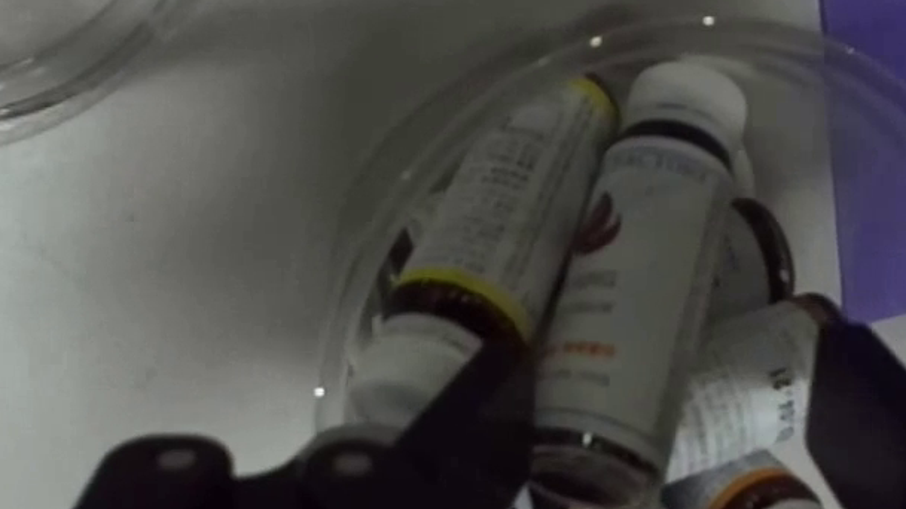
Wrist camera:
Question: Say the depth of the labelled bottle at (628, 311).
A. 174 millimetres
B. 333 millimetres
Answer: A. 174 millimetres

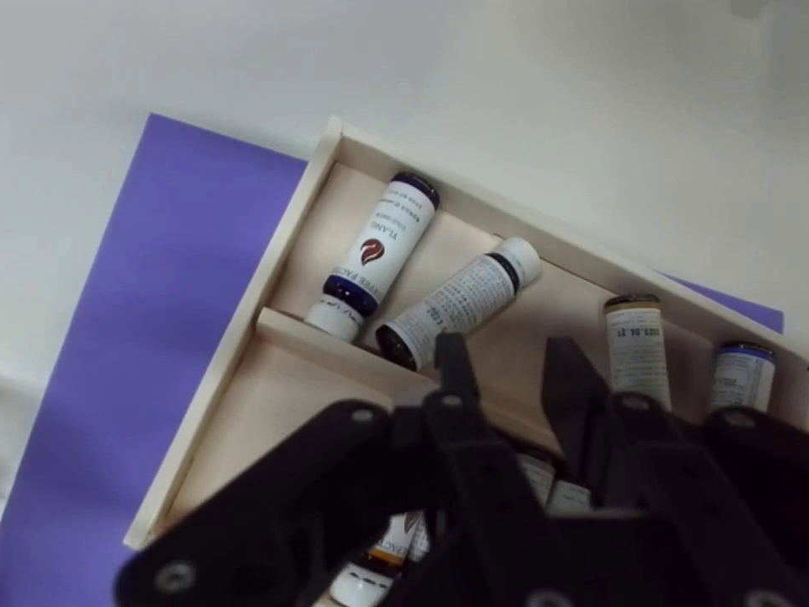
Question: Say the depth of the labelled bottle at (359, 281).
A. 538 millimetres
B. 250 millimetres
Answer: B. 250 millimetres

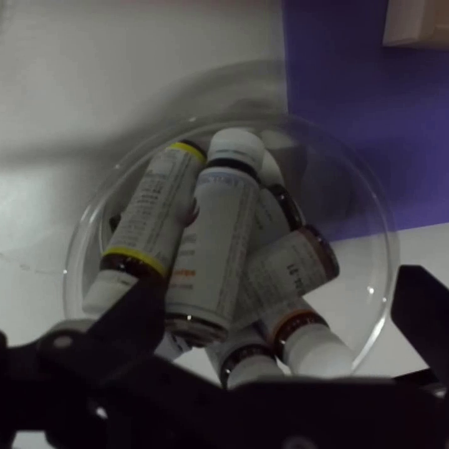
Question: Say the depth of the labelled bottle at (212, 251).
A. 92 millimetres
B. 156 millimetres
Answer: B. 156 millimetres

